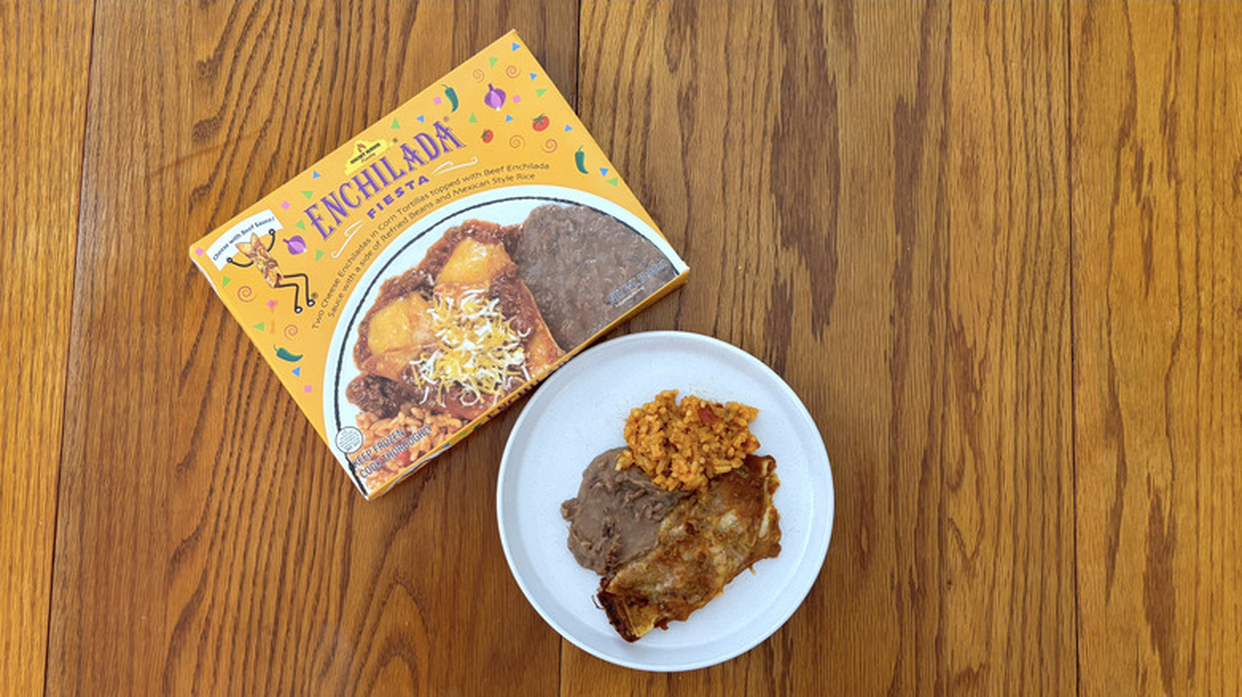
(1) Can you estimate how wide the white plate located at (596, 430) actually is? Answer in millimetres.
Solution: approx. 210 millimetres
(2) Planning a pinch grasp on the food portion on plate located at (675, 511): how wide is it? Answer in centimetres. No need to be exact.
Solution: approx. 12 centimetres
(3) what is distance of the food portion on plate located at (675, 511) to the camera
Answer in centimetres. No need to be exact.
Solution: approx. 61 centimetres
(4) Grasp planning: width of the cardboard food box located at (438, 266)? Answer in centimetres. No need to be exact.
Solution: approx. 24 centimetres
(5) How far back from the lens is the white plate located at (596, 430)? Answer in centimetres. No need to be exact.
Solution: approx. 64 centimetres
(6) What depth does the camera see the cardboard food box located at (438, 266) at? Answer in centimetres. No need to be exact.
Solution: approx. 64 centimetres
